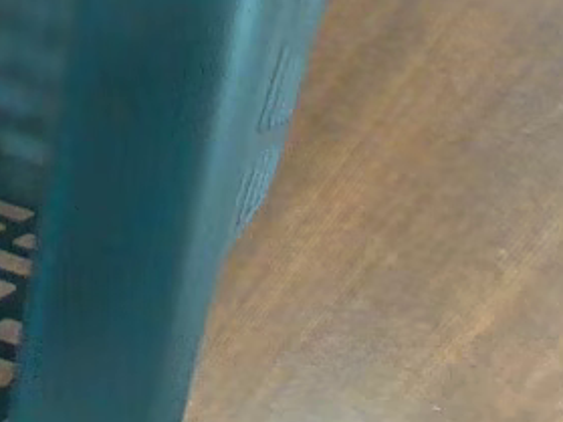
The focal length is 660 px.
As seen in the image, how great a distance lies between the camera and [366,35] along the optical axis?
12.49 inches

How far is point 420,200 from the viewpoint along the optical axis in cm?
32.2

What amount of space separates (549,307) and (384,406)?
0.10m

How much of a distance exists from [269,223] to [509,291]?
125mm

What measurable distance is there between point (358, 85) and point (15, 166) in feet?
0.56

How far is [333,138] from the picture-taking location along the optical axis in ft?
1.07

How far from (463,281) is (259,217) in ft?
0.35

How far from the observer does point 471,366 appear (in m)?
0.33

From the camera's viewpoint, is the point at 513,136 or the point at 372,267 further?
the point at 372,267

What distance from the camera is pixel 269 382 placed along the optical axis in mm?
350

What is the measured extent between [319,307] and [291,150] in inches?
3.24

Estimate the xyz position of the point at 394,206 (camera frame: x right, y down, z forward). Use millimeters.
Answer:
(56, -2, 325)

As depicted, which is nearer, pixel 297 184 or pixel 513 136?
pixel 513 136

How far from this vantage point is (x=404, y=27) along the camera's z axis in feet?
1.03

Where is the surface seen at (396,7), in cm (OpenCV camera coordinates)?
(5.5, -9.6, 31.3)

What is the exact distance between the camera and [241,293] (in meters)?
0.35

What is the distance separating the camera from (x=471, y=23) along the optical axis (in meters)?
0.31

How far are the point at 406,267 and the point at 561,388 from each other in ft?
0.33

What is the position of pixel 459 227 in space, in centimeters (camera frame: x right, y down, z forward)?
(8.7, 0.8, 32.0)

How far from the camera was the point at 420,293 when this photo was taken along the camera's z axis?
328 millimetres
